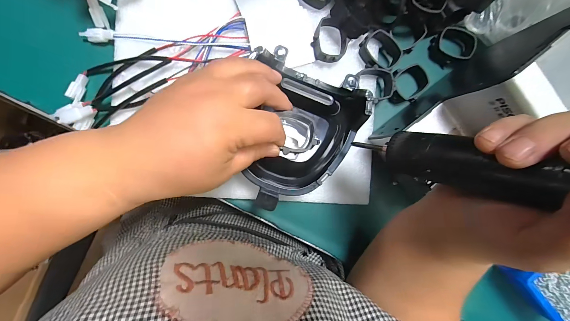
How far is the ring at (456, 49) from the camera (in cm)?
31.7
